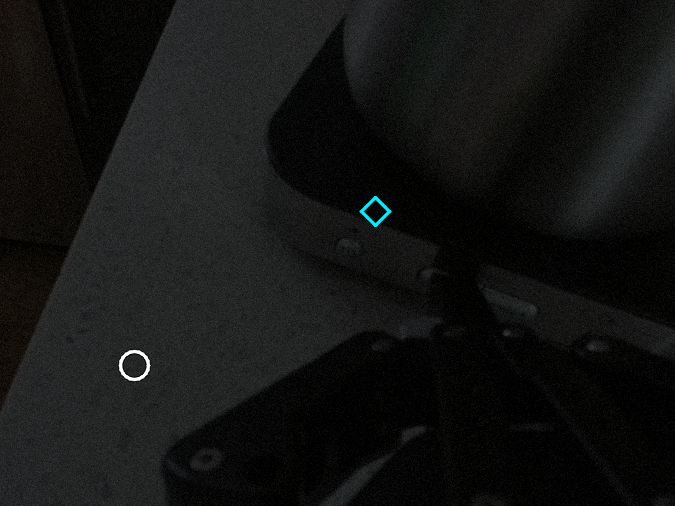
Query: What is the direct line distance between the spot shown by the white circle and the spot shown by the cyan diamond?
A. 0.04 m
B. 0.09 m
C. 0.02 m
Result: B
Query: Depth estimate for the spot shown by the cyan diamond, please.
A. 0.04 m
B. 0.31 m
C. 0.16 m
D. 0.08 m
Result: C
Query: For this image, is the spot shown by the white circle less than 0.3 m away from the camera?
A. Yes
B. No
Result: A
